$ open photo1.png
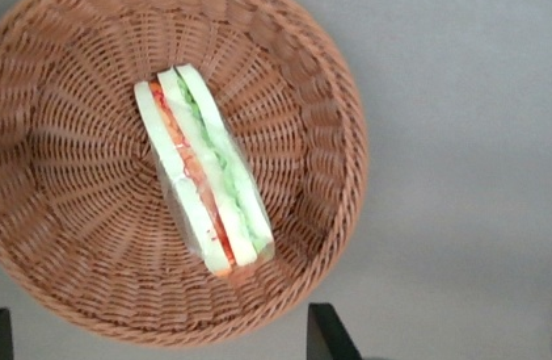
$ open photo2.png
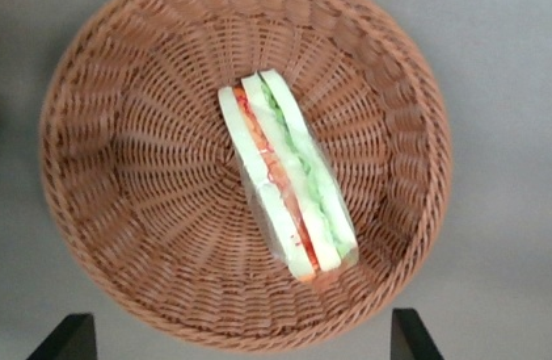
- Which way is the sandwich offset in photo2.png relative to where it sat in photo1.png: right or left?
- right
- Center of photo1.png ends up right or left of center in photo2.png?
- right
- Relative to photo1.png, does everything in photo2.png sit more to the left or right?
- right
